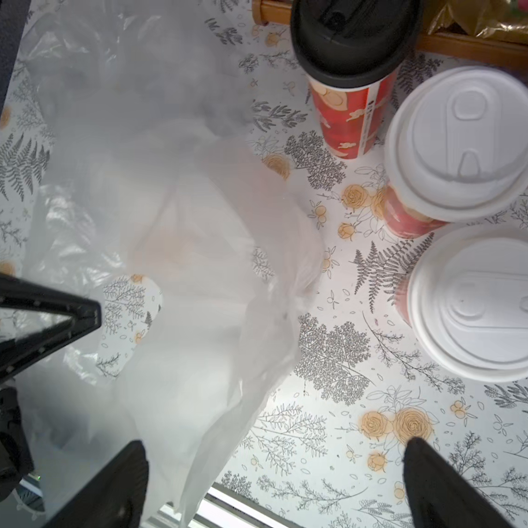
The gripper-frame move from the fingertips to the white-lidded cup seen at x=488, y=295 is 12.2 cm right, 0.1 cm up and 9.4 cm forward.
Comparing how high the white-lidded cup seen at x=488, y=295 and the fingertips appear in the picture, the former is higher.
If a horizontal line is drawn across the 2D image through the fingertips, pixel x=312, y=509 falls below it.
